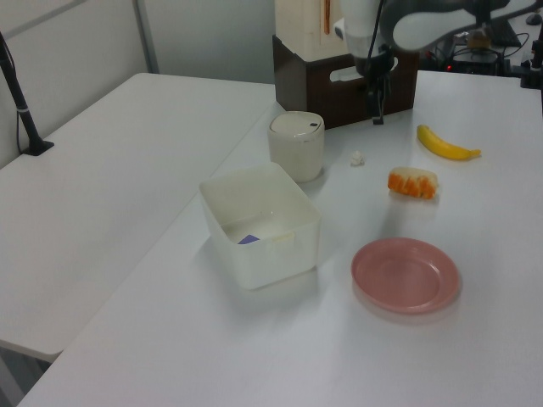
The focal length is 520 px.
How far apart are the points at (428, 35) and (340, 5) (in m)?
0.178
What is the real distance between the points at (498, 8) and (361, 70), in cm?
28.6
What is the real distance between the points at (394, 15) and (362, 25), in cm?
11.5
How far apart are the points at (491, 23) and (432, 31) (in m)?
0.090
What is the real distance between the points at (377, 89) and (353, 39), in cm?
12.4
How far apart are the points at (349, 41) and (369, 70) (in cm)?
7.1
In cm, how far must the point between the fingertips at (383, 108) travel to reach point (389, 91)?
4.5
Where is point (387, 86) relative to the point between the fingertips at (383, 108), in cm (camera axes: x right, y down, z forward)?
1.0, -4.7, 0.5
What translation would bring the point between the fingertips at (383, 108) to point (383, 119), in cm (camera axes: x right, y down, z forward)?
-0.9, 3.1, -4.3
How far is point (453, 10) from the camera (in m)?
0.775
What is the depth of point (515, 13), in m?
0.775
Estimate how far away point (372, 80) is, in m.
1.007
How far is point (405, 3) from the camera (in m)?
0.784
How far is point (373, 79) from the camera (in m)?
1.004
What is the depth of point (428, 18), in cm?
78.3
